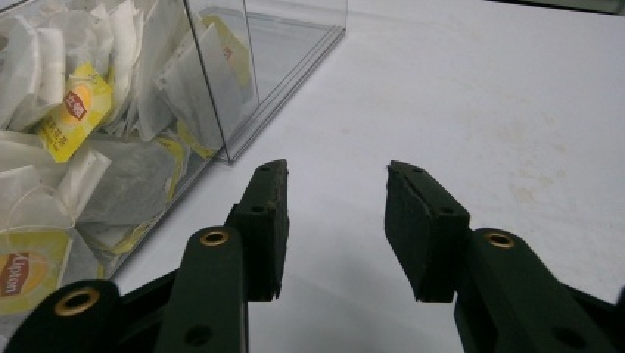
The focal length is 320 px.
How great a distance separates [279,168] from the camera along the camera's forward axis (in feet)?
0.32

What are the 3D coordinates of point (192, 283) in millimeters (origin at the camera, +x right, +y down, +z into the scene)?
(-22, 20, 58)

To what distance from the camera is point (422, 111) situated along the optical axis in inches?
8.37

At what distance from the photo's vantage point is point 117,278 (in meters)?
0.14

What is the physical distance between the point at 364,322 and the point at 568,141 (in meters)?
0.17

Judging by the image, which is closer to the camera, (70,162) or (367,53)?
(70,162)

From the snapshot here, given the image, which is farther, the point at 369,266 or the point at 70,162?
the point at 369,266

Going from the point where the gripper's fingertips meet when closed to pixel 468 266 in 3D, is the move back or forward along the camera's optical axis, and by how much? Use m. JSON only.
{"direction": "back", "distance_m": 0.043}

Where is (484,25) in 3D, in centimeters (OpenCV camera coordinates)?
(16.2, -14.2, 29.8)

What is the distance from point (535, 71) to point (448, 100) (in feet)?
0.28

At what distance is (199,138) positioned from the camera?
0.522ft

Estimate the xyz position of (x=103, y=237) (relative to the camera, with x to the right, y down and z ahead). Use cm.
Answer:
(-8.5, 2.5, 12.9)

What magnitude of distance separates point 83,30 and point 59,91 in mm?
37

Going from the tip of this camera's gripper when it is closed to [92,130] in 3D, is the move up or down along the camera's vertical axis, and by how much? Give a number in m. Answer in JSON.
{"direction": "up", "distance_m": 0.023}

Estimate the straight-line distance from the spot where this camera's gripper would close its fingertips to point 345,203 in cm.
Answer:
5.2

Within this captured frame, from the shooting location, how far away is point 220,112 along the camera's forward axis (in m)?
0.15

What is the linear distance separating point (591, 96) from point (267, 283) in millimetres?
263

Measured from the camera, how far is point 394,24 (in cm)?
30.4

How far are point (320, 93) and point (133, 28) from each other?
125 millimetres

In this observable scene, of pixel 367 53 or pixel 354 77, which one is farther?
pixel 367 53

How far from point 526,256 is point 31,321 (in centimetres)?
8.9

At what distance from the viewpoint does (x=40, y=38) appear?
0.375 feet

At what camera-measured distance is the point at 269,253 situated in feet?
0.24

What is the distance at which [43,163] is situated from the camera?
0.359 ft

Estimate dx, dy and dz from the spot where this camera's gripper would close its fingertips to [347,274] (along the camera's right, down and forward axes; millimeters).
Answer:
(6, 36, 26)

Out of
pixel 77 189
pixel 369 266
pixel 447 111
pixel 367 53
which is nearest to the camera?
pixel 77 189

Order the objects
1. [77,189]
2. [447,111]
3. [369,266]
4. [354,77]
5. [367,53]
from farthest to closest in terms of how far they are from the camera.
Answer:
1. [367,53]
2. [354,77]
3. [447,111]
4. [369,266]
5. [77,189]
